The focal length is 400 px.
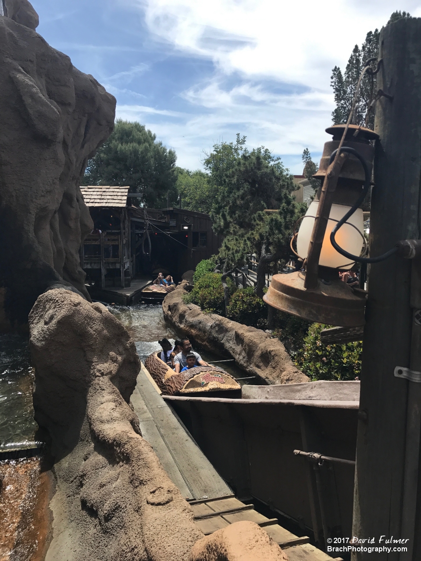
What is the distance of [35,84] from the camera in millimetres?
9727

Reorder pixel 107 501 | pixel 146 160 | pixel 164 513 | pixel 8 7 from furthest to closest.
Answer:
pixel 146 160, pixel 8 7, pixel 107 501, pixel 164 513

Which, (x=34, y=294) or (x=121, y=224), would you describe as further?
(x=121, y=224)

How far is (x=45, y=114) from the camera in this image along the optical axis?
9648 millimetres

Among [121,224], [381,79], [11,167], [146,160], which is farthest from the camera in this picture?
[146,160]

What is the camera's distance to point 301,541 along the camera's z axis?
285 centimetres

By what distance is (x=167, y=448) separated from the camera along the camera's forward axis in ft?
15.9

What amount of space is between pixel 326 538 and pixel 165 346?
5.23 metres

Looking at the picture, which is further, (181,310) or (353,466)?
(181,310)

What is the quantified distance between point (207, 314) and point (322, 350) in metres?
6.33

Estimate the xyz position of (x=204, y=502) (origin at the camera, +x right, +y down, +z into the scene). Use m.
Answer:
(-0.06, 2.19, 3.97)

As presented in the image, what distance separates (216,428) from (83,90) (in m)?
12.3

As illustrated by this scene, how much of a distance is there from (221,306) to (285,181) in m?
5.90

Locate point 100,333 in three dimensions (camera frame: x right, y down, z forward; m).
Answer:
(-1.30, 0.63, 4.74)

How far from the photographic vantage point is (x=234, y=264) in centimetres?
1209

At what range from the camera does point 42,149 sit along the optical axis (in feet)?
32.8

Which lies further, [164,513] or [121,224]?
[121,224]

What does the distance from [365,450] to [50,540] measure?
300 cm

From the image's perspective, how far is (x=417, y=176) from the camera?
1.46 metres

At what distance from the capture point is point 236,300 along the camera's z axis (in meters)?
12.5

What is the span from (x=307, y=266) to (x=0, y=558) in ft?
11.6

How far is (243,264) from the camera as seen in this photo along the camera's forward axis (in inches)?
479

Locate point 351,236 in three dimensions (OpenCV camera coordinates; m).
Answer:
(0.56, -0.17, 1.59)
